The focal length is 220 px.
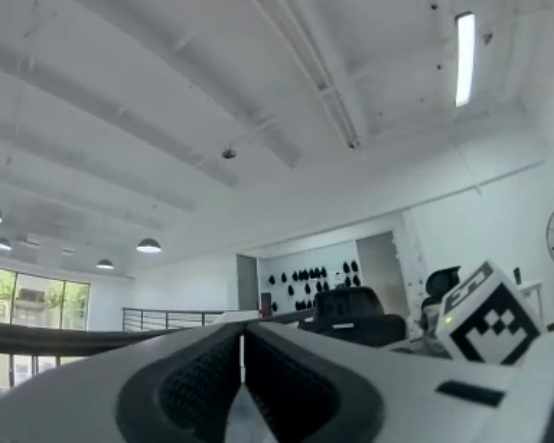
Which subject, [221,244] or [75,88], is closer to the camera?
[75,88]

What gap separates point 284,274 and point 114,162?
478.5cm

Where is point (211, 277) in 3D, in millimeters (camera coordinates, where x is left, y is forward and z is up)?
(1521, 4899, -1351)

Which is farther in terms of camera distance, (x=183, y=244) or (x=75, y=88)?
(x=183, y=244)

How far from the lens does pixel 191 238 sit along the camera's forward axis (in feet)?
16.971

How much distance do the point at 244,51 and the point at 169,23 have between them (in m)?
0.864

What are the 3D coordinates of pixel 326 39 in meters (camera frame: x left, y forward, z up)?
(-0.583, 1.853, 1.849)

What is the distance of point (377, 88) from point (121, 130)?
373.4cm

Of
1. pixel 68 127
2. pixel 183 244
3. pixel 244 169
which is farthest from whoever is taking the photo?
pixel 183 244

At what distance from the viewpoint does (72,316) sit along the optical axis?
439.8 centimetres

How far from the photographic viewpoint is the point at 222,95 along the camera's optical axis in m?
2.514

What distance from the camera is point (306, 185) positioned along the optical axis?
416.1 centimetres

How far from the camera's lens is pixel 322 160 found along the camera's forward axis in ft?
13.334

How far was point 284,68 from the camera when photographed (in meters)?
2.325

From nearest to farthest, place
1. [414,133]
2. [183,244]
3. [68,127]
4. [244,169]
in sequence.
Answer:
[68,127], [414,133], [244,169], [183,244]

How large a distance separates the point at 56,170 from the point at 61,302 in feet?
13.566

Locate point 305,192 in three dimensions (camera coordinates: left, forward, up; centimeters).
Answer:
(-54.0, 414.1, 54.5)

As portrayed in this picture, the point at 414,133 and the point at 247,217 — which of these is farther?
the point at 247,217

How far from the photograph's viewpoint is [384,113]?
121.11 inches

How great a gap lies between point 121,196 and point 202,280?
2.751m

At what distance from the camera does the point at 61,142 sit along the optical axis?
7.862ft

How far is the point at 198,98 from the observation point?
251.9cm

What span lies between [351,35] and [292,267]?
16.418ft
